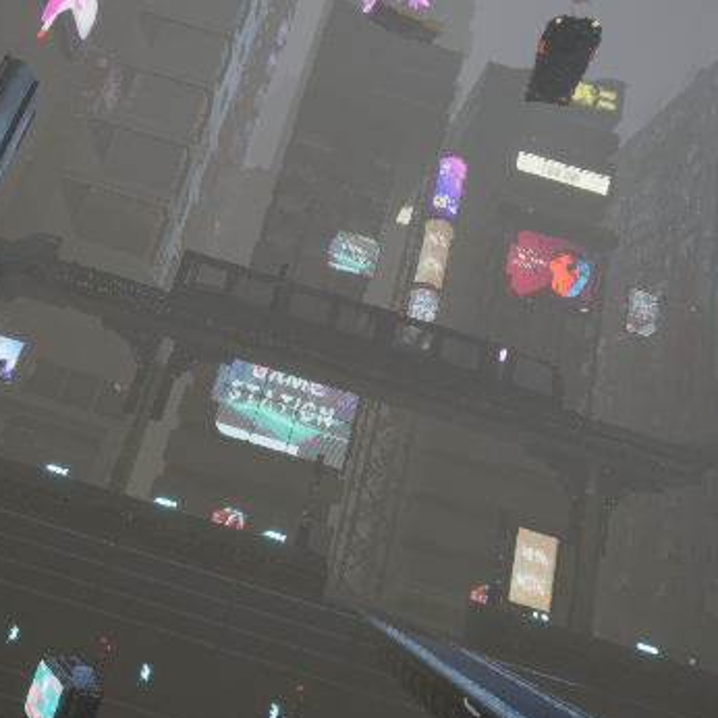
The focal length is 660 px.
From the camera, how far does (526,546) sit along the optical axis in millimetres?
47078

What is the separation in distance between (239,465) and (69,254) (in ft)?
70.4

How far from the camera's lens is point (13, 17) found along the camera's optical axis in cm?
5198

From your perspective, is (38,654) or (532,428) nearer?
(38,654)

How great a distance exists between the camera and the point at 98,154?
51.6 metres

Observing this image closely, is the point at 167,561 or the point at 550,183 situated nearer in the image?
the point at 167,561

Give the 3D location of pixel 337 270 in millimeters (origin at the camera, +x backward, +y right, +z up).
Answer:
(-49455, -1785, 6866)

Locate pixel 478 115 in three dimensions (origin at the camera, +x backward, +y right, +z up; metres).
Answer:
(-53.97, 9.74, 20.42)

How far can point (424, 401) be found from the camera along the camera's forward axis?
3832cm

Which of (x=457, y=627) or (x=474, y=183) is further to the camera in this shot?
(x=474, y=183)

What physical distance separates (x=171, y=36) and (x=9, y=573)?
46.2 metres

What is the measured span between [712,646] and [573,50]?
4195 centimetres

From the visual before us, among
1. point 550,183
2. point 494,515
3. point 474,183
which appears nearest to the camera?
point 494,515

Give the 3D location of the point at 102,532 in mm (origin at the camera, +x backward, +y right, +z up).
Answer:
(-32340, -12468, -8136)

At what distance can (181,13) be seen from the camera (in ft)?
182

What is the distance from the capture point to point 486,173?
182 feet

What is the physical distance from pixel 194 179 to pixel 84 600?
3919cm

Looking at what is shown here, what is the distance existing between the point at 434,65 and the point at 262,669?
150ft

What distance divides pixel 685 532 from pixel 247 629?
106 feet

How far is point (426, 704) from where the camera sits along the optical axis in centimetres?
2622

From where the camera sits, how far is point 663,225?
204 feet

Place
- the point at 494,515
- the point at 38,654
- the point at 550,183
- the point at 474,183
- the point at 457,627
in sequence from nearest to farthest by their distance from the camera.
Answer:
the point at 38,654
the point at 457,627
the point at 494,515
the point at 550,183
the point at 474,183

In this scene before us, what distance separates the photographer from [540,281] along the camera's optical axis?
163 feet
